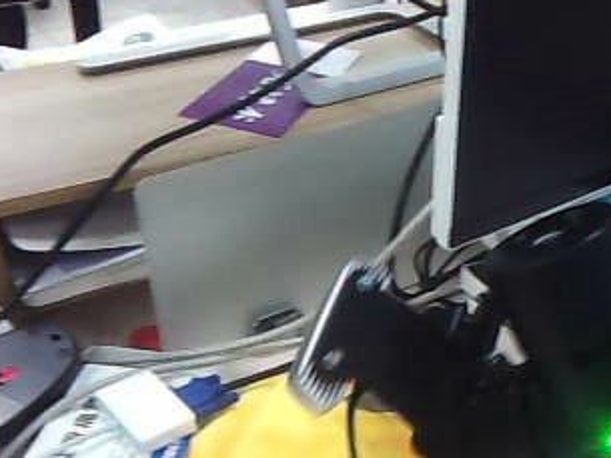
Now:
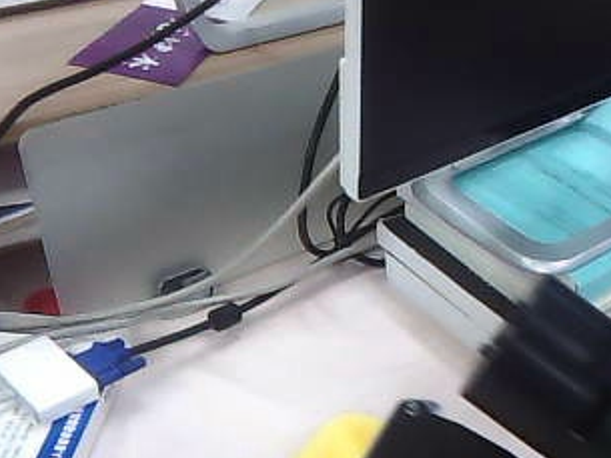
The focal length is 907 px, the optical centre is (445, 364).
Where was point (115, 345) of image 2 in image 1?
[211, 380]
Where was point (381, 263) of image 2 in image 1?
[463, 306]
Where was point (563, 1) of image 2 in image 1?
out of view
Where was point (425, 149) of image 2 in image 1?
[516, 198]
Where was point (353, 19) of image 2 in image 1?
[453, 72]
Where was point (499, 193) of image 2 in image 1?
hidden
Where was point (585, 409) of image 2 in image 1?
moved
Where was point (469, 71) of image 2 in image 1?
[560, 125]
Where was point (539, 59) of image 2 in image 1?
out of view
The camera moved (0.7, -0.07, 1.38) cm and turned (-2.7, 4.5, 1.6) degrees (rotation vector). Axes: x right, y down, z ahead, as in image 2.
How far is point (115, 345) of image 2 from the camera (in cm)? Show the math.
In image 1: (211, 380)
Lens distortion: small
Corrected for the turn = (211, 380) rotated by (2.7, -4.5, -1.6) degrees = (133, 345)
Parallax in x = 133 - 115 = 18 px
Pixels from centre = 133 - 445 = -312 px
Depth = (focal length * move right - pixels from centre * move ahead) / parallax = (907 * 0.7 - (-312) * 1.38) / 18 = (634.9 - (-430.56)) / 18 = 1065.46 / 18 = 59.2 cm
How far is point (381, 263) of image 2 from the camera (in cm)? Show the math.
In image 1: (463, 306)
Lens distortion: small
Corrected for the turn = (463, 306) rotated by (2.7, -4.5, -1.6) degrees = (389, 263)
Parallax in x = 389 - 381 = 8 px, too small to triangulate
Depth ≈ 73.6 cm
